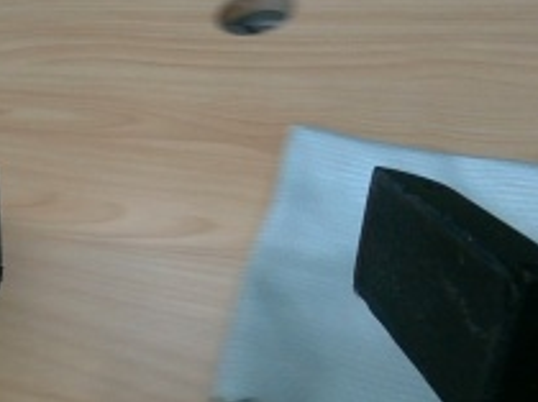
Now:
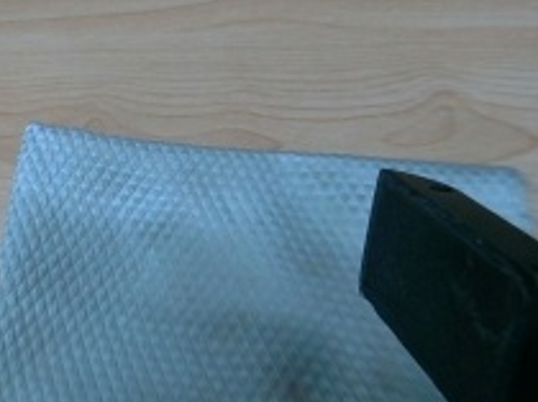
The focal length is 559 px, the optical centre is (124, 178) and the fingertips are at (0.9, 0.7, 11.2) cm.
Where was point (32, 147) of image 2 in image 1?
[297, 137]
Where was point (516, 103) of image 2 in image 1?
out of view
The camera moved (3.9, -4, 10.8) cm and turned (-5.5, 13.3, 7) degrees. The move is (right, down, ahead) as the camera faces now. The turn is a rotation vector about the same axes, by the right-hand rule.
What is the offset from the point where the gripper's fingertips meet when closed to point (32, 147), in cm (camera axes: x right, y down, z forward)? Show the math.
In image 1: (297, 137)
Lens distortion: small
Without the rotation = (297, 137) rotated by (5.5, -13.3, -7) degrees = (154, 73)
Disparity in x = 154 − 32 = 122 px
Pixels from centre = 154 − 124 = 30 px
Depth = (focal length × move right − pixels from centre × move ahead) ÷ disparity = (559 × 3.9 − 30 × 10.8) ÷ 122 = (2180.1 − 324) ÷ 122 = 1856.1 ÷ 122 = 15.2 cm
Right of the camera = (x − centre x) × depth ÷ focal length = (32 − 124) × 15.2 ÷ 559 = -2.5 cm
Down from the camera = (y − centre y) × depth ÷ focal length = (147 − 178) × 15.2 ÷ 559 = -0.8 cm
From the fingertips = (right, down, depth) − fingertips = (-2.5, -0.8, 15.2) − (0.9, 0.7, 11.2) = (-3.4, -1.5, 4.0) cm
Is that point where the fingertips would close? no
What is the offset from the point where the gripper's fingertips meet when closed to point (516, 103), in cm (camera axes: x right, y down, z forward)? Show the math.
In image 1: out of view, so can't triangulate
Estimated depth ≈ 15.4 cm
Right of the camera = (x − centre x) × depth ÷ focal length = (516 − 124) × 15.4 ÷ 559 = 10.8 cm
Down from the camera = (y − centre y) × depth ÷ focal length = (103 − 178) × 15.4 ÷ 559 = -2.1 cm
From the fingertips = (right, down, depth) − fingertips = (10.8, -2.1, 15.4) − (0.9, 0.7, 11.2) = (9.9, -2.8, 4.2) cm
Is that point where the fingertips would close? no
